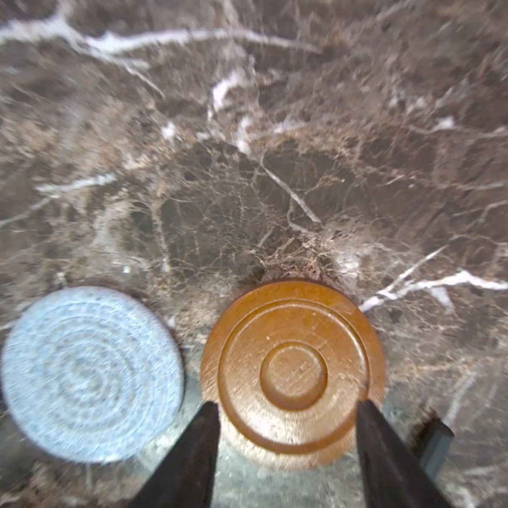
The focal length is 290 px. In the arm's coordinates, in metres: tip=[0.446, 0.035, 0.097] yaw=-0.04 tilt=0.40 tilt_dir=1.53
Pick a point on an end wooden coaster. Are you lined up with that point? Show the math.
End wooden coaster: at (291, 365)
Going straight down, the gripper lands at: (286, 338)
Error right in the image: about 0.003 m
Error up in the image: about -0.016 m
Image right, in the arm's axes = (cos(yaw), sin(yaw)) = (cos(-0.04), sin(-0.04)) = (0.999, -0.040)
Image up, in the arm's axes = (-sin(yaw), cos(yaw)) = (0.040, 0.999)
Move = error right * image right + error up * image up = 0.003 * (0.999, -0.040) + (-0.016) * (0.040, 0.999) = (0.002, -0.016) m
Target = tip + move = (0.446, 0.035) + (0.002, -0.016) = (0.448, 0.019) m
Distance to move = sqrt(0.002^2 + (-0.016)^2) = 0.016 m
Lined up (within 0.02 m)? 0.016 < 0.02, so yes
